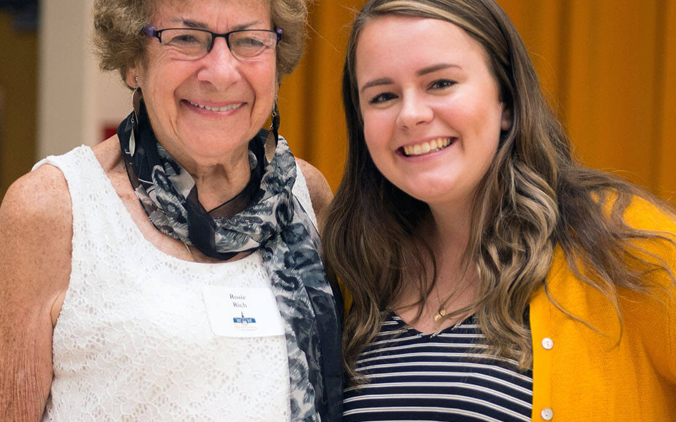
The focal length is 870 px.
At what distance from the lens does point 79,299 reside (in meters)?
1.58

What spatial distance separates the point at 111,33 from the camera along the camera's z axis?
1.75 metres

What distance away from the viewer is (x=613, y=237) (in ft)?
5.23

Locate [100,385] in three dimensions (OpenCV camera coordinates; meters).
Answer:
(-0.43, 0.31, 1.58)

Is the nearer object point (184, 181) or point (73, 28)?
point (184, 181)

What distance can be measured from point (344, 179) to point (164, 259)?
0.49m

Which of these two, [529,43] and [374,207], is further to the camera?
[529,43]

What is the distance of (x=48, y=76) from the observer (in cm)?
477

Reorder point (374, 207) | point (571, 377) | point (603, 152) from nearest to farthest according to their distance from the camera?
point (571, 377)
point (374, 207)
point (603, 152)

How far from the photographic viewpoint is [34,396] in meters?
1.59

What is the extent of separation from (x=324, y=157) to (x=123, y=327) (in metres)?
3.34

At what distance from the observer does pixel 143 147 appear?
1.74 meters

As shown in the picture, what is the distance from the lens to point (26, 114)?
19.0ft

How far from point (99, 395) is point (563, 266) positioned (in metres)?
0.89

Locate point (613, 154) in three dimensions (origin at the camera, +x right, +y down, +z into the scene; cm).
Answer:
(139, -28, 436)

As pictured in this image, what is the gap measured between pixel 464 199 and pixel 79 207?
0.76m

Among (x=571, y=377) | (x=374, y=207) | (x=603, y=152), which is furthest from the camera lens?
(x=603, y=152)

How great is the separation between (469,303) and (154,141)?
71cm

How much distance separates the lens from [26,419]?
1597 millimetres

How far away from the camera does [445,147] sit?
1673 millimetres

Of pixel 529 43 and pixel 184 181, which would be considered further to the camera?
pixel 529 43

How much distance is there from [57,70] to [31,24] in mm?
1221

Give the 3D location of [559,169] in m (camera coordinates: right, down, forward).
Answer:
(0.45, -0.09, 1.76)
